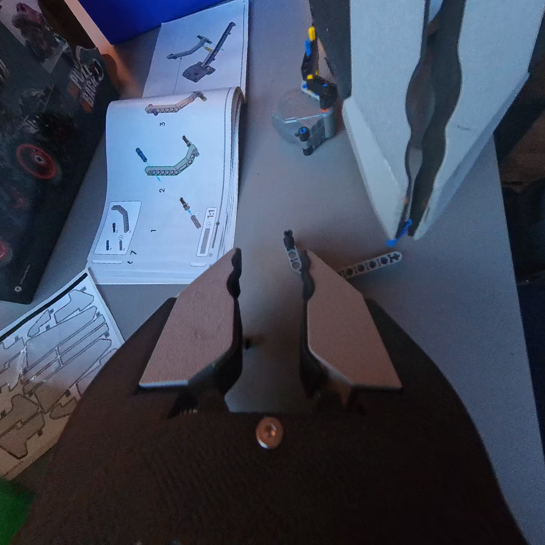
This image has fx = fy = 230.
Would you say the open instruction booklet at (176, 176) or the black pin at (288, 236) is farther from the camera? the open instruction booklet
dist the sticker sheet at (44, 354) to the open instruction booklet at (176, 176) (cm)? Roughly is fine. 18 centimetres
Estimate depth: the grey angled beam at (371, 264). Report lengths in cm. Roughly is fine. 16 centimetres
